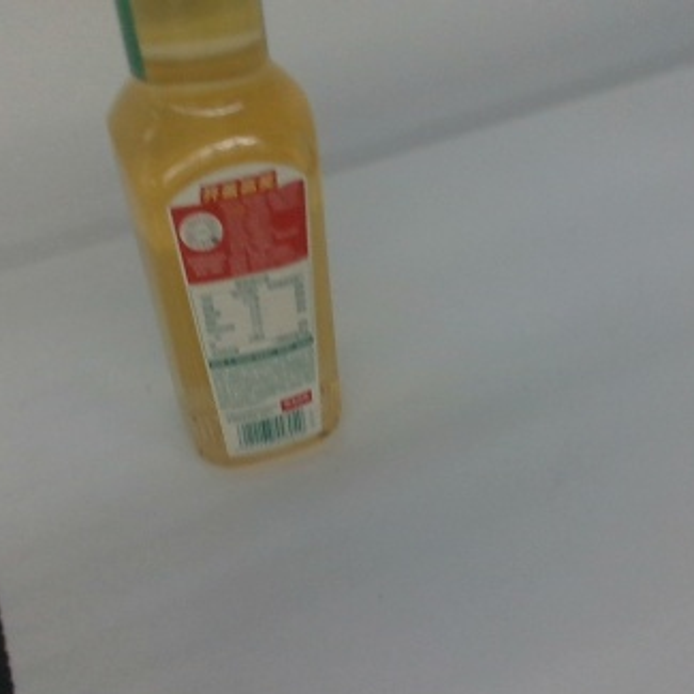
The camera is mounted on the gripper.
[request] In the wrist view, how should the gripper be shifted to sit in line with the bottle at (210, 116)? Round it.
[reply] Shift 4 cm left and 4 cm up.
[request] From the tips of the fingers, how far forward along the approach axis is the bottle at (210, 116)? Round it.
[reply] 19 cm or so.
